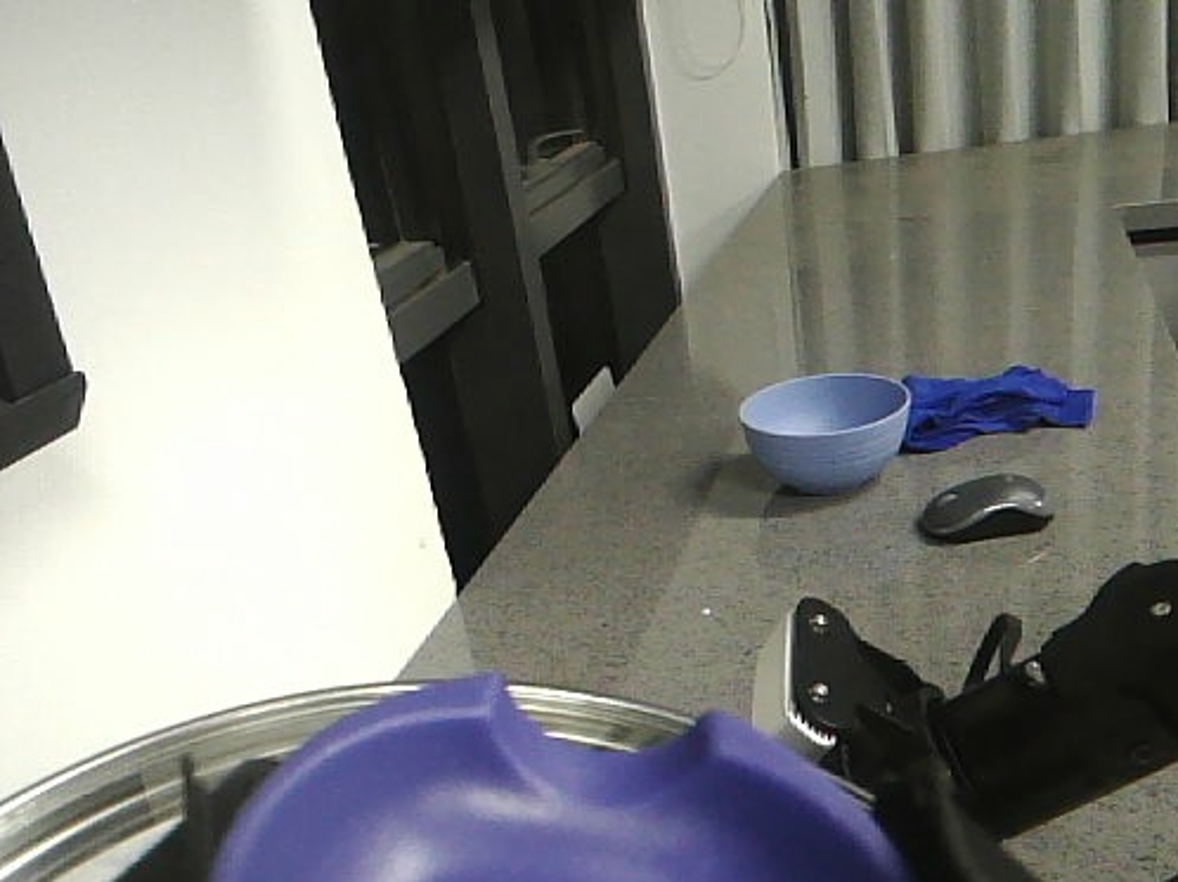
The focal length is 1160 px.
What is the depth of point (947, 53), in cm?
231.1
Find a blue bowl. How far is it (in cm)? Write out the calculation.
Position in the image: (793, 414)
Edges: (746, 433), (902, 433)
Span in the image = 902 - 746 = 156 px
True span: about 12.7 cm
Distance = focal length * true span / span in the image = 1160 * 12.7 / 156 = 94.4 cm
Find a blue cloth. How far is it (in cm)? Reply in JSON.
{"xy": [1020, 400], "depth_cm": 105.1}
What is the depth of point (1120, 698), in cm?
40.4
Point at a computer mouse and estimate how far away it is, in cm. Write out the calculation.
Position in the image: (994, 507)
Edges: (979, 478), (989, 536)
Span in the image = sqrt((989 - 979)^2 + (536 - 478)^2) = 59 px
True span: about 4.6 cm
Distance = focal length * true span / span in the image = 1160 * 4.6 / 59 = 90.4 cm
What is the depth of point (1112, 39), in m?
2.22
